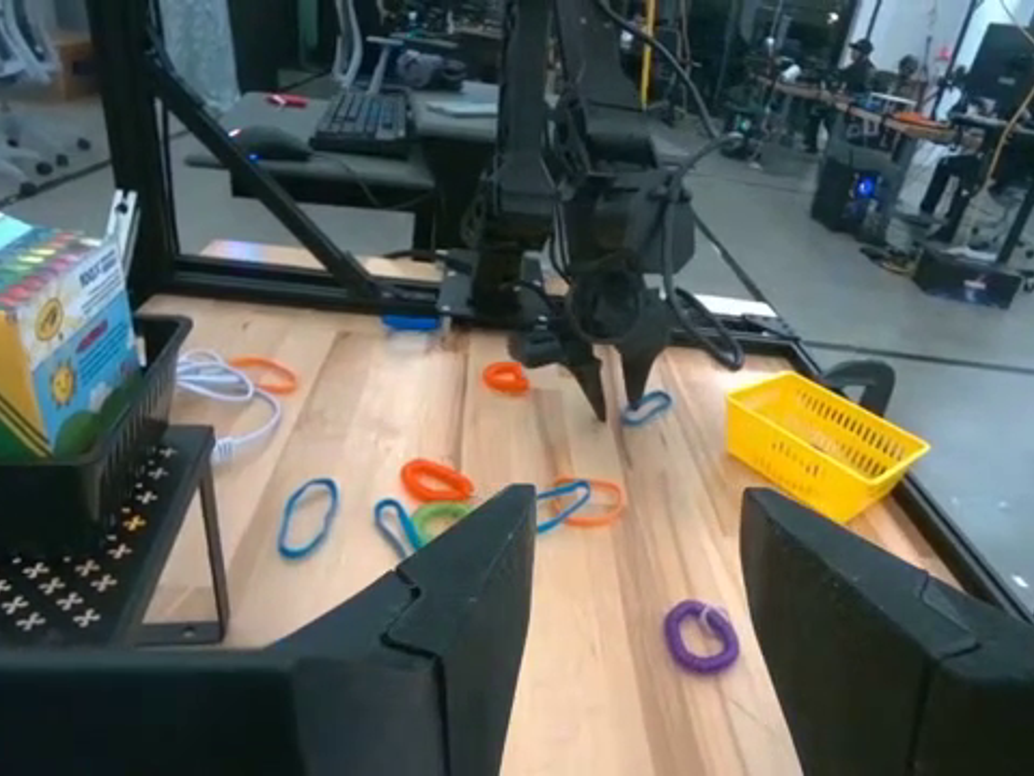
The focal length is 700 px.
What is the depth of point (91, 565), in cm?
24.7
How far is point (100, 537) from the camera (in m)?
0.249
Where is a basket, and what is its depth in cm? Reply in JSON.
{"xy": [33, 507], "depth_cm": 22.6}
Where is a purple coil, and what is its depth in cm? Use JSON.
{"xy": [703, 664], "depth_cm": 42.1}
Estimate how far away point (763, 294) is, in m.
3.599
